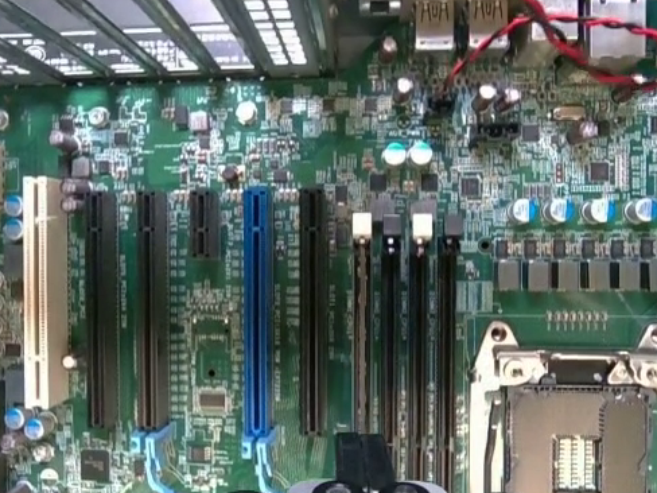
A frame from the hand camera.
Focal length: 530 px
1. How far does the spot at pixel (617,337) lie from the point of view of this shot?
Approx. 19.3 centimetres.
2. Depth to the spot at pixel (304,453), please.
Approx. 20.1 centimetres.
3. Find the depth of the processor socket at (575,446).
Approx. 19.3 centimetres.
4. What's the distance from my viewpoint to the spot at pixel (283,350)?
Approx. 20.1 centimetres.
5. How far is the spot at pixel (350,239) away from the processor socket at (575,446)?
Approx. 11.2 centimetres.
6. Determine whether the spot at pixel (501,248) is positioned at a distance of less than 30 centimetres from the camera. True or false?
True.
7. Give me the depth of the spot at pixel (350,239).
Approx. 19.9 centimetres.
8. depth of the spot at pixel (575,63)
Approx. 17.9 centimetres.
